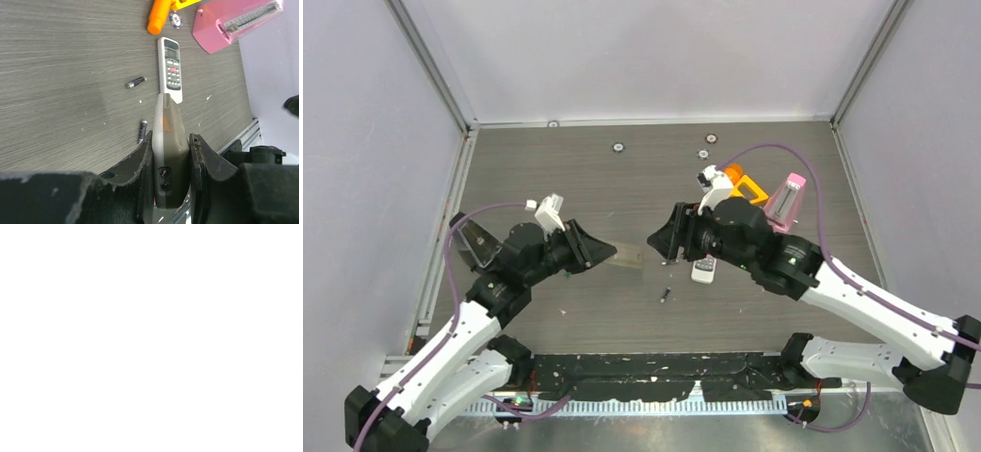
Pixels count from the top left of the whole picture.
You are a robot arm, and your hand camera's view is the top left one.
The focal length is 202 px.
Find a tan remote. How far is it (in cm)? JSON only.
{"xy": [168, 123], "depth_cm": 12.4}
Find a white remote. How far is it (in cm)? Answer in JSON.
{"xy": [171, 69], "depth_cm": 41.0}
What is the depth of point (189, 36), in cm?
50.2
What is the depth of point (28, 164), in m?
0.230
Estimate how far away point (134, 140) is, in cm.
34.8
